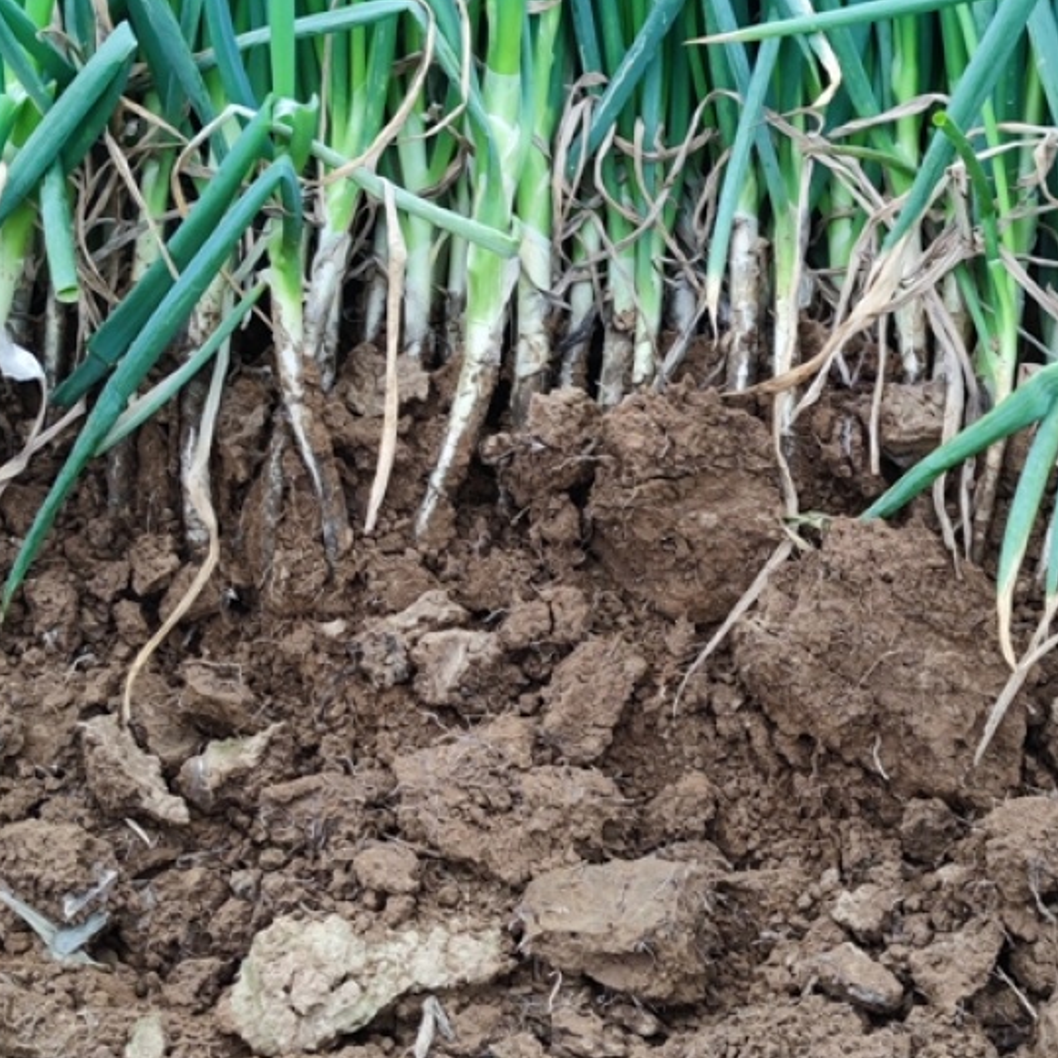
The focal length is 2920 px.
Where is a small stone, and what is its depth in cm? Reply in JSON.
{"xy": [346, 978], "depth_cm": 94.8}
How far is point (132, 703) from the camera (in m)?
1.047
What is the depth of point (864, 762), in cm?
101.3
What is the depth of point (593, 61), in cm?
113.8
